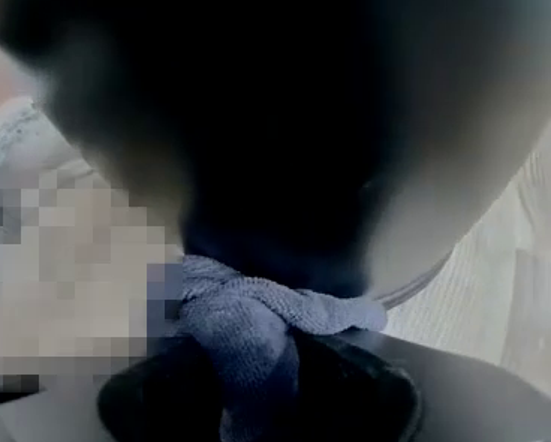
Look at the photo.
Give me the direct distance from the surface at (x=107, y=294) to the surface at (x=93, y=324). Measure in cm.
2.5 centimeters

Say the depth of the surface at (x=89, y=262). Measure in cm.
16.6 centimeters

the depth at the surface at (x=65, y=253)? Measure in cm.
17.7 centimeters

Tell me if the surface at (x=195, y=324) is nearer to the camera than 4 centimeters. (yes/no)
no

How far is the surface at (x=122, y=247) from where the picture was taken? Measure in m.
0.169 meters

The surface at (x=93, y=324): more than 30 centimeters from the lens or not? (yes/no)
no

